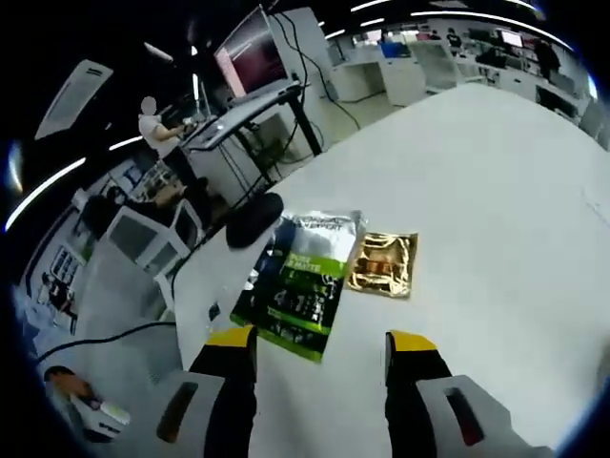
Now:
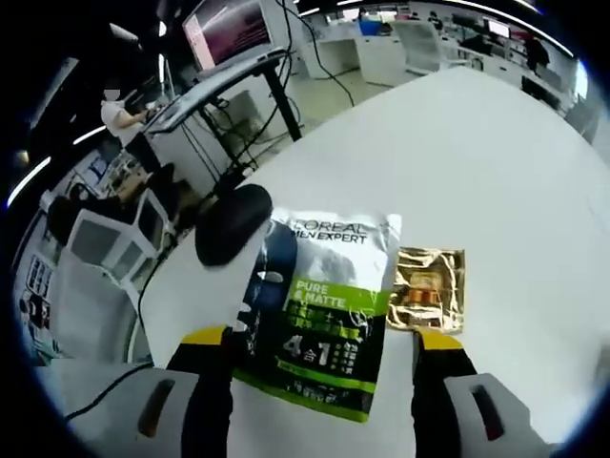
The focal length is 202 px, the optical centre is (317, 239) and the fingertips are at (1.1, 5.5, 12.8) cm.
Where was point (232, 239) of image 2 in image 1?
[252, 230]
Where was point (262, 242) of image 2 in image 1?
[273, 231]
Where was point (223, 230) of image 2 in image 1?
[247, 223]
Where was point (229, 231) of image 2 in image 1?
[251, 224]
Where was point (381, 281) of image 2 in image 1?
[348, 254]
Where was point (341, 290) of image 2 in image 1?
[319, 260]
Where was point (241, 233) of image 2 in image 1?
[259, 225]
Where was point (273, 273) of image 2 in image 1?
[277, 250]
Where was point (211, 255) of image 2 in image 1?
[236, 241]
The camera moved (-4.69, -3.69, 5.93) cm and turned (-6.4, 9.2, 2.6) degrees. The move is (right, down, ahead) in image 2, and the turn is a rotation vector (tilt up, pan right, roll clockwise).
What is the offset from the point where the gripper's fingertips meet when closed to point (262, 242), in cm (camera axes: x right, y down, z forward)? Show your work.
Match in image 1: (273, 231)
Lens distortion: small
Corrected for the turn = (273, 231) rotated by (6.4, -9.2, -2.6) degrees = (236, 210)
Parallax in y = 210 - 242 = -32 px
Pixels from centre = 210 - 239 = -29 px
Depth = (focal length · move down - pixels from centre · move ahead) / parallax = (202 · (-3.69) - (-29) · 5.93) / (-32) = (-745.38 - (-171.97)) / (-32) = -573.41 / (-32) = 17.9 cm
Right of the camera = (x - centre x) · depth / focal length = (262 - 317) · 17.9 / 202 = -4.9 cm
Down from the camera = (y - centre y) · depth / focal length = (242 - 239) · 17.9 / 202 = 0.3 cm
Offset = (right, down, depth) - fingertips = (-4.9, 0.3, 17.9) - (1.1, 5.5, 12.8) = (-6.0, -5.2, 5.1) cm
Between the fingers? no
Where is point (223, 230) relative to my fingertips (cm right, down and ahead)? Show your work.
Match in image 1: (247, 223)
Lens distortion: small
Corrected for the turn = (247, 223) rotated by (6.4, -9.2, -2.6) degrees = (205, 202)
Parallax in y = 202 - 230 = -28 px
Pixels from centre = 202 - 239 = -37 px
Depth = (focal length · move down - pixels from centre · move ahead) / parallax = (202 · (-3.69) - (-37) · 5.93) / (-28) = (-745.38 - (-219.41)) / (-28) = -525.97 / (-28) = 18.8 cm
Right of the camera ≈ -9.5 cm
Down from the camera ≈ -0.9 cm
Offset = (right, down, depth) - fingertips = (-9.5, -0.9, 18.8) - (1.1, 5.5, 12.8) = (-10.6, -6.4, 6.0) cm
Between the fingers? no
